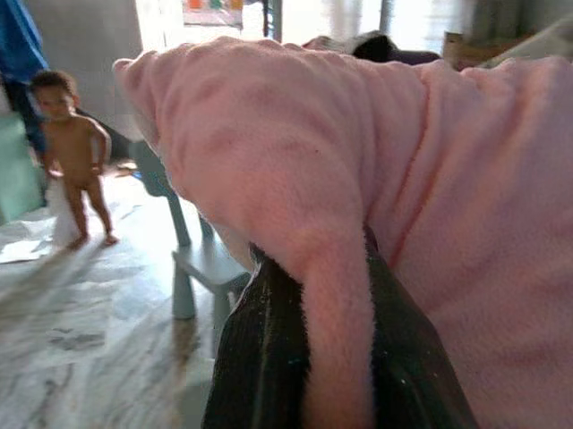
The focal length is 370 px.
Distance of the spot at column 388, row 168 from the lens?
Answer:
10.7 cm
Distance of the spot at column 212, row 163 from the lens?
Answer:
8.3 cm
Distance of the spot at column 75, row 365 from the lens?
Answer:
110.5 cm
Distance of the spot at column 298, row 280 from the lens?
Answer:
6.1 cm
